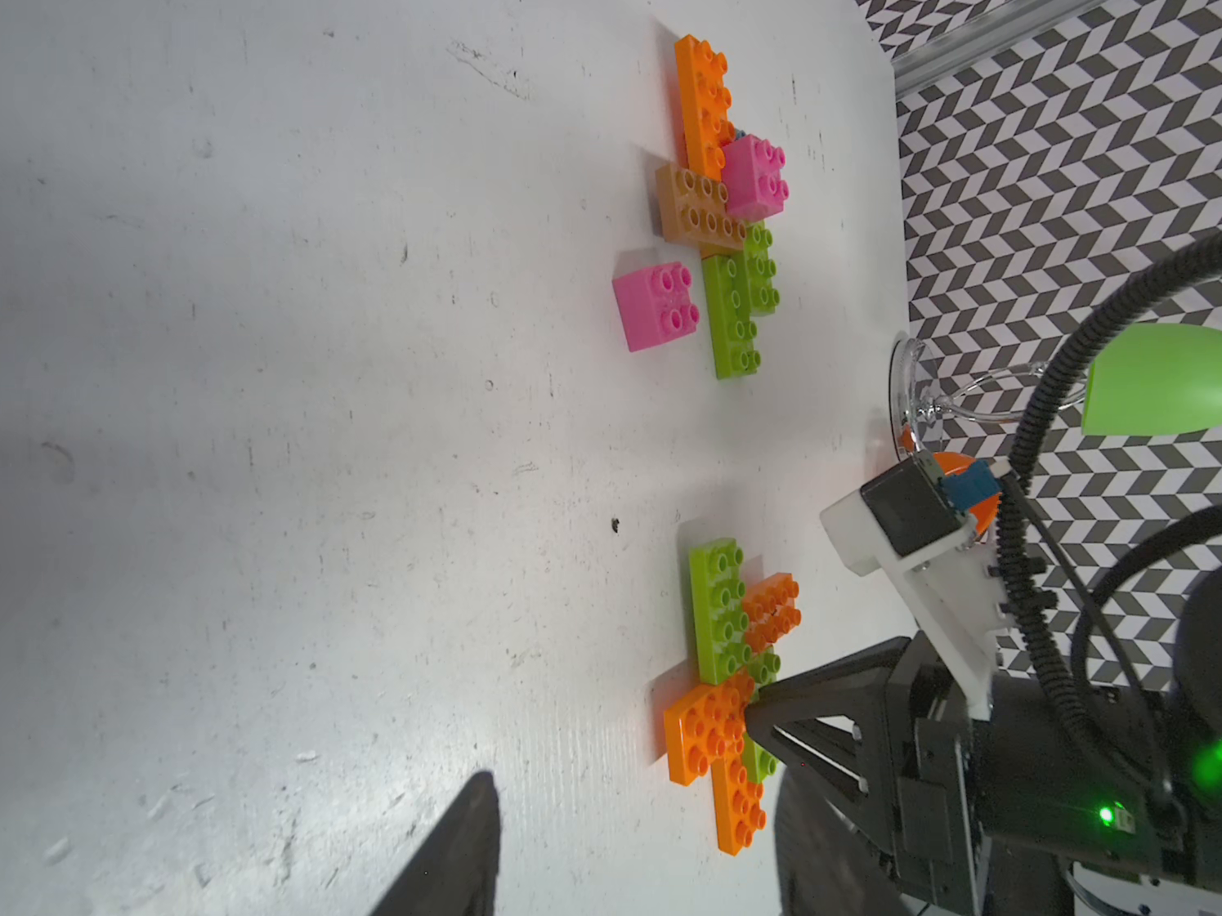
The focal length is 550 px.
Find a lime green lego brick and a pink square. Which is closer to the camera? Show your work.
Lime green lego brick: pixel (724, 653), depth ~ 27.5 cm
Pink square: pixel (659, 316), depth ~ 24.9 cm
Comparison: 24.9 < 27.5
Closer: pink square
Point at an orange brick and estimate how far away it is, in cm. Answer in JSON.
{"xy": [703, 68], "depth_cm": 28.3}
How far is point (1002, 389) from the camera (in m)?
0.679
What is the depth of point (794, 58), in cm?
42.9
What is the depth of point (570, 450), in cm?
22.9
